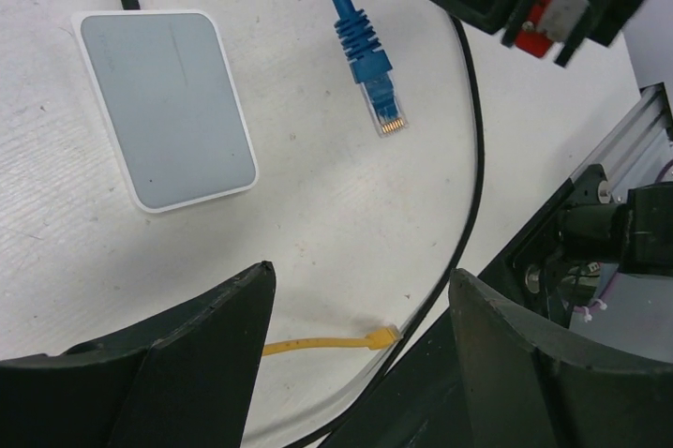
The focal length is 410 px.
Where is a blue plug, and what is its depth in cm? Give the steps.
Location: (368, 61)
Opposite edges: (352, 70), (386, 54)
Size in pixels = √((386 - 352)² + (70 - 54)²) = 38 px
Actual size ≈ 1.3 cm
Distance from the camera = focal length × actual size / size in pixels = 410 × 1.3 / 38 = 14.0 cm
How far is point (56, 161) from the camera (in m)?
0.21
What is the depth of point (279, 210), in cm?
27.5
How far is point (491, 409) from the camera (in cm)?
9.5
